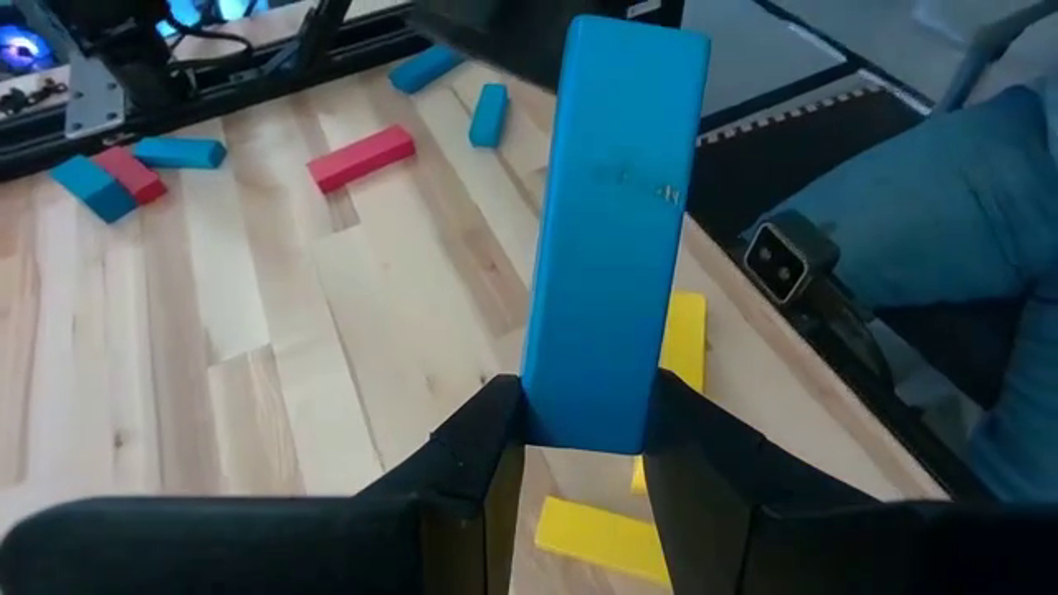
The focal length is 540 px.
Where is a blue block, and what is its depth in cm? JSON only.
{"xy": [633, 63], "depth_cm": 9.1}
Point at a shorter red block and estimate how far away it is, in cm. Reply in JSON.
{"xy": [387, 147], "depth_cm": 46.0}
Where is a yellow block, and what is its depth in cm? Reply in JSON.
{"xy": [586, 534], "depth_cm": 27.3}
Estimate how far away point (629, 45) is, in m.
0.09
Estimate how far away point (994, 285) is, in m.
0.64
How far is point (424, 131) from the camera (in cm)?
49.1
